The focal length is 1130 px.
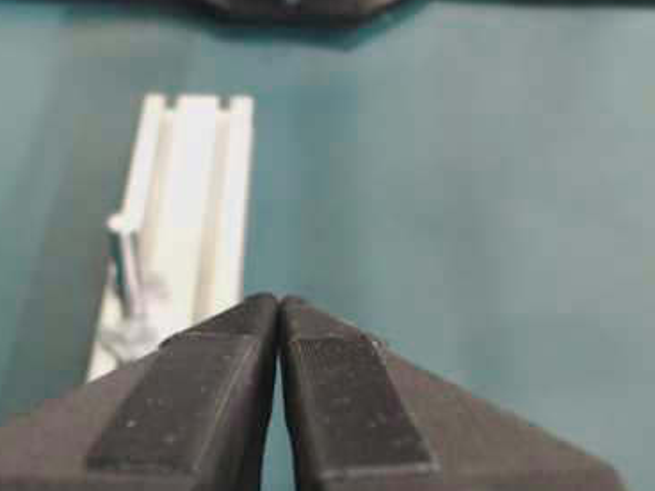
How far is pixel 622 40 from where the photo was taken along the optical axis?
799mm

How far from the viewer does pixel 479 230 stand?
0.606 m

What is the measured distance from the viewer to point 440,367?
20.39 inches

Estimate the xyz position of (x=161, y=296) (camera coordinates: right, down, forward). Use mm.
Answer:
(-75, 23, 510)

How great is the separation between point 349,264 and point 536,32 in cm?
30.5

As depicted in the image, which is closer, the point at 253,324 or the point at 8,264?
the point at 253,324

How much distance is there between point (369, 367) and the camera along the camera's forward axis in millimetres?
126

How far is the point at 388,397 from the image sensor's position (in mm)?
115

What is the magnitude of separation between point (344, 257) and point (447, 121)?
0.154m

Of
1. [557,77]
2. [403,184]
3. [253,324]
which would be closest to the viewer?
[253,324]

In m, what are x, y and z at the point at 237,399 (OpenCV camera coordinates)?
(-0.010, 0.017, 0.123)

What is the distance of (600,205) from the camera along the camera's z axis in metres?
0.631

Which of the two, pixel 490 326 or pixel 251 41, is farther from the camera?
pixel 251 41

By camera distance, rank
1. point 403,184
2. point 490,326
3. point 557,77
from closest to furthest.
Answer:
point 490,326, point 403,184, point 557,77

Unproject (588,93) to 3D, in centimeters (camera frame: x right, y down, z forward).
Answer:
(16.7, -9.8, 73.3)

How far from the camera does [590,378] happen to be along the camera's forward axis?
519 millimetres

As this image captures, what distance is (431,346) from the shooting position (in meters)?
0.531

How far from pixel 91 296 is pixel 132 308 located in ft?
0.224

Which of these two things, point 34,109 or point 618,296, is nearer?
point 618,296

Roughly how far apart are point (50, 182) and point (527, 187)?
0.267 m

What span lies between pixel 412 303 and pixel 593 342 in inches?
3.48

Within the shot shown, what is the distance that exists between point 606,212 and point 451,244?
0.311 feet

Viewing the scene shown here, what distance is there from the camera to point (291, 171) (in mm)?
646
